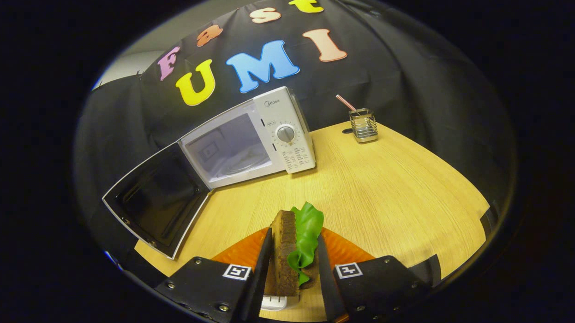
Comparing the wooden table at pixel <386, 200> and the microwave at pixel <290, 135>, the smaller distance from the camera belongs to the wooden table.
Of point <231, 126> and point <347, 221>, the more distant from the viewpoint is point <231, 126>.
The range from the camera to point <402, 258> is 0.108m.
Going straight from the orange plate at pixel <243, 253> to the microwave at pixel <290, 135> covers 0.306m.
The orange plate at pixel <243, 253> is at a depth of 0.087m.
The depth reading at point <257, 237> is 0.115m.
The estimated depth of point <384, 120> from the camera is 0.659m.
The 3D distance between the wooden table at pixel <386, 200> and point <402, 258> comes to 0.132m.
